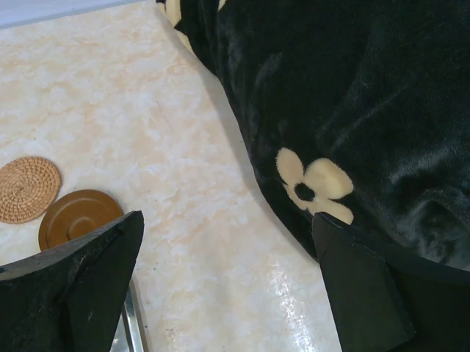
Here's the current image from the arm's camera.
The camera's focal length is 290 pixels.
Which way should I jog the tool to line it up with the dark wooden coaster near [84, 210], left or right? Left
In this picture, the woven coaster near [30, 180] is left of the gripper or right? Left
How far to go forward till I'm level with the dark wooden coaster near [84, 210], in millimetres? 134 mm
How far forward until the jaws are level with the woven coaster near [30, 180], in millimetres? 177 mm
